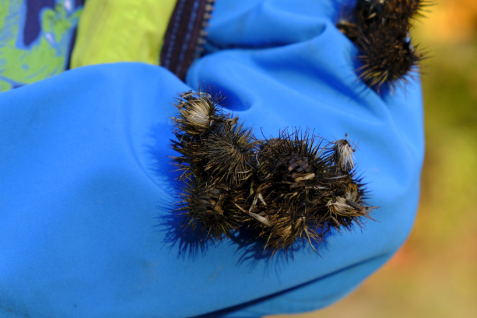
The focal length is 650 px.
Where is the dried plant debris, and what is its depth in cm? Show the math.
Position in the image: (261, 179)
Edge pixels: (171, 146), (369, 216)
Apparent size = √((369 - 171)² + (216 - 146)²) = 210 px
True size ≈ 8.0 cm
Distance from the camera = focal length × true size / apparent size = 650 × 8.0 / 210 = 24.8 cm
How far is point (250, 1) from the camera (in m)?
0.314
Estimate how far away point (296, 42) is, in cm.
30.9
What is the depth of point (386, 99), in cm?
31.4
